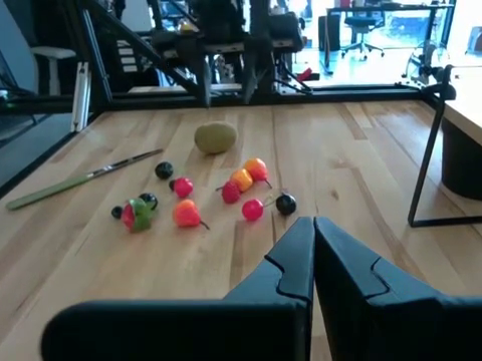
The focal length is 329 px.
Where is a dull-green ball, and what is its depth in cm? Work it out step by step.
Pixel: (215, 138)
Edges: (195, 141), (237, 134)
Apparent size = √((237 - 195)² + (141 - 134)²) = 43 px
Physical size ≈ 6.7 cm
Depth = focal length × physical size / apparent size = 329 × 6.7 / 43 = 51.3 cm
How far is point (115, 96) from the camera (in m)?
0.75
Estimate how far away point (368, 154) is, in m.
0.53
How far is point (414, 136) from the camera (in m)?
0.58
